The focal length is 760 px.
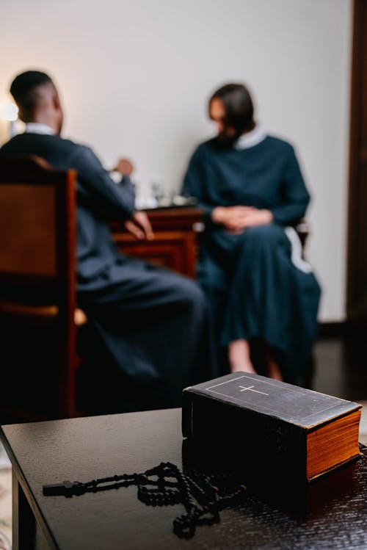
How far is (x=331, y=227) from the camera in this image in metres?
4.76

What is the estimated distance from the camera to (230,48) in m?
4.39

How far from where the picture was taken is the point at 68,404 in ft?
8.42

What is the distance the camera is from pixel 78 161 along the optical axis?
111 inches

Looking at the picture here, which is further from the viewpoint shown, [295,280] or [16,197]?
[295,280]

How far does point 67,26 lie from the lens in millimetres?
4078

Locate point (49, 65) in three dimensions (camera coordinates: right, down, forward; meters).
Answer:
(-0.72, -1.13, 4.08)

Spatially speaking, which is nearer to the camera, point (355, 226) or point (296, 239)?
point (296, 239)

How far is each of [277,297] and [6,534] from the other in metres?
1.91

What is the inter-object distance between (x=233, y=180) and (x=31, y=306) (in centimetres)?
162

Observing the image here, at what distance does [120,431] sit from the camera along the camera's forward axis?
1408 mm

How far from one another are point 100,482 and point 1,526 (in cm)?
100

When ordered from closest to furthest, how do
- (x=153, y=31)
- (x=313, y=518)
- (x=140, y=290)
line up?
(x=313, y=518) < (x=140, y=290) < (x=153, y=31)

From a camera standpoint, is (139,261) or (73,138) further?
(73,138)

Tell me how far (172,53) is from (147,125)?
0.43m

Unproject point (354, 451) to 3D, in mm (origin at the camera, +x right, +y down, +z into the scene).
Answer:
(292, 301, 1289)

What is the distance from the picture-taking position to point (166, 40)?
4258 millimetres

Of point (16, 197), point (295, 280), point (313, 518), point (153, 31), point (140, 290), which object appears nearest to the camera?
point (313, 518)

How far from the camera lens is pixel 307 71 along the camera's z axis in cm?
454

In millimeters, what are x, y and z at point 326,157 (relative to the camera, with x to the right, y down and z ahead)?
(890, -728, 4684)

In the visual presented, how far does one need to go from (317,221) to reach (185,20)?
1.45 meters

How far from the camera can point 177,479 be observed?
1174 millimetres

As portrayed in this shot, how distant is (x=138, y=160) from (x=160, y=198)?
593 millimetres
